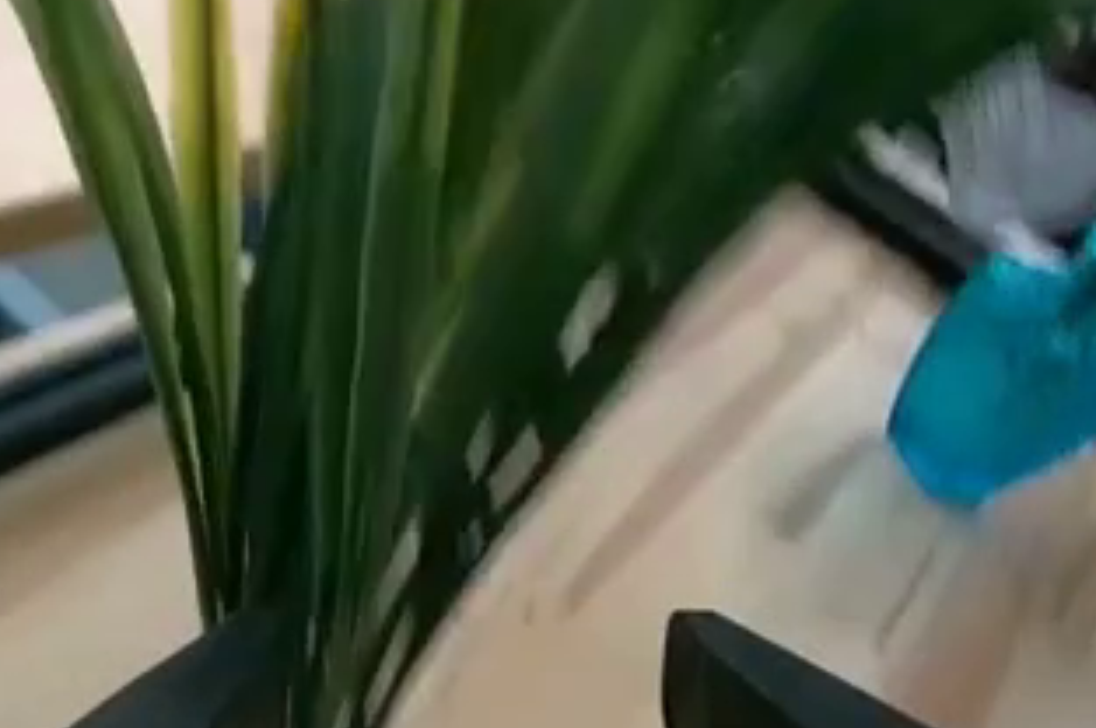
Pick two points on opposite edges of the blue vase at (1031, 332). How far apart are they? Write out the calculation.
True span ≈ 8.9 cm
Opposite edges: (990, 256), (1092, 444)
Apparent span = sqrt((1092 - 990)^2 + (444 - 256)^2) = 214 px
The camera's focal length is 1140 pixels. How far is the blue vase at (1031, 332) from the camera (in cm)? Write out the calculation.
Distance = focal length * true span / apparent span = 1140 * 8.9 / 214 = 47.4 cm
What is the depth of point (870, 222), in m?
0.701
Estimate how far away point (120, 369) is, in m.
0.362
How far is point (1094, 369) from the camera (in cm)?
45.2
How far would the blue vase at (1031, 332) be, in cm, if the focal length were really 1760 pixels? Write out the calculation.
Distance = focal length * true span / apparent span = 1760 * 8.9 / 214 = 73.2 cm
